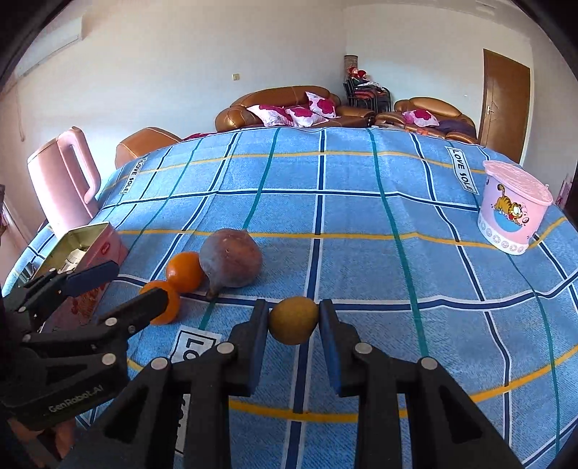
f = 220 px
i need the depth for the purple fruit at <229, 256>
Give it in cm. Reply in plain English. Looks like 15.2 cm.
Please give distance of the purple fruit at <229, 256> from the small brownish fruit at <293, 318>. Give it in cm. Reply in plain English. ~6.9 cm
Guess how far the small bright orange fruit at <183, 271> is from the lens. Give it in cm. Reply in plain English. Close to 16.2 cm.
What width must the gripper clear to close on the purple fruit at <229, 256>, in cm? Reply in plain English. Somewhere near 4.6 cm.
Before I do anything, I need to know how wide the small brownish fruit at <293, 318> is. Give it in cm. Reply in plain English. Approximately 2.4 cm.
Along the viewing direction, how far away is the small brownish fruit at <293, 318>, in cm? Reply in plain English. Estimated at 10.9 cm.
